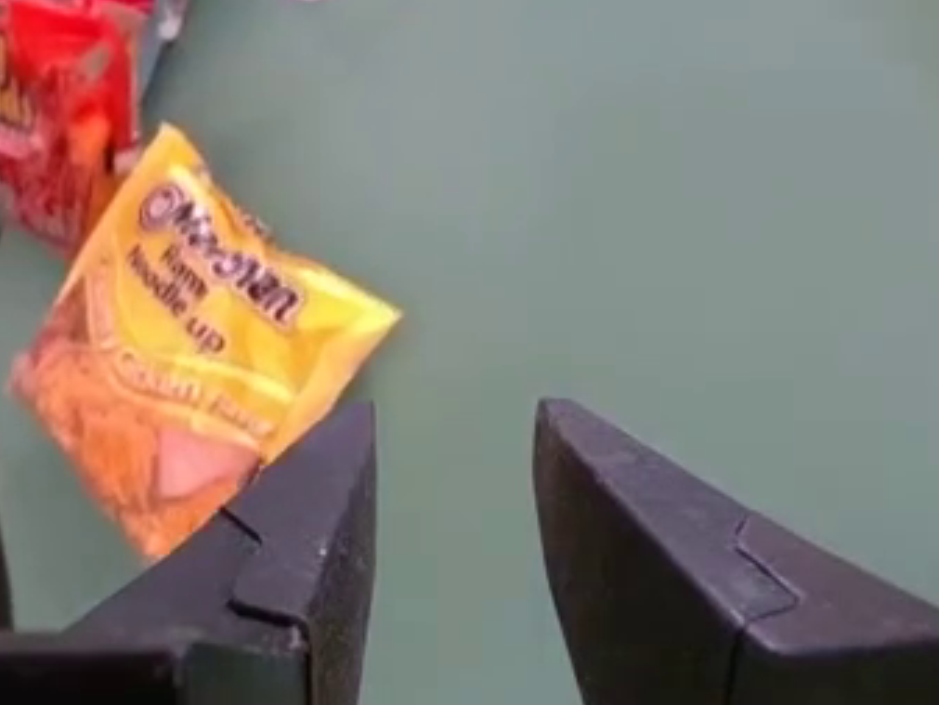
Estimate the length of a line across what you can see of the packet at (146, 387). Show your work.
Real span ≈ 10.1 cm
Edges: (79, 470), (269, 239)
Apparent span = √((269 - 79)² + (470 - 239)²) = 299 px
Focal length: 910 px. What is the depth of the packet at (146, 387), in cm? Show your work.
Distance from the camera = focal length × real span / apparent span = 910 × 10.1 / 299 = 30.7 cm
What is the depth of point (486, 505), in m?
0.266
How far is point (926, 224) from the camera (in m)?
0.228
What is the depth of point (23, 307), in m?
0.425
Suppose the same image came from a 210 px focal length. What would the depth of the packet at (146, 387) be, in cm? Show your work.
Distance from the camera = focal length × real span / apparent span = 210 × 10.1 / 299 = 7.1 cm
